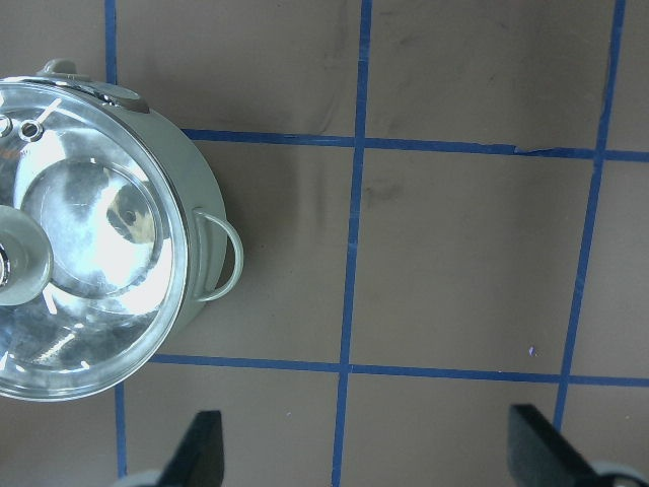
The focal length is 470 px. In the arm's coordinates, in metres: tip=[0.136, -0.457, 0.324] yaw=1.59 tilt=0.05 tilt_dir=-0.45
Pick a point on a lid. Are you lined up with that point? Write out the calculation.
Lid: at (88, 207)
Where the gripper would land: (346, 257)
Error right in the picture ~ -0.214 m
Error up in the picture ~ 0.059 m
Picture right, in the arm's axes = (cos(yaw), sin(yaw)) = (cos(1.59), sin(1.59)) = (-0.019, 1.000)
Picture up, in the arm's axes = (-sin(yaw), cos(yaw)) = (-1.000, -0.019)
Move = error right * picture right + error up * picture up = -0.214 * (-0.019, 1.000) + 0.059 * (-1.000, -0.019) = (-0.055, -0.215) m
Goal = tip + move = (0.136, -0.457) + (-0.055, -0.215) = (0.081, -0.672) m
Distance to move = sqrt((-0.055)**2 + (-0.215)**2) = 0.222 m
Lined up (within 0.02 m)? 0.222 >= 0.02, so no
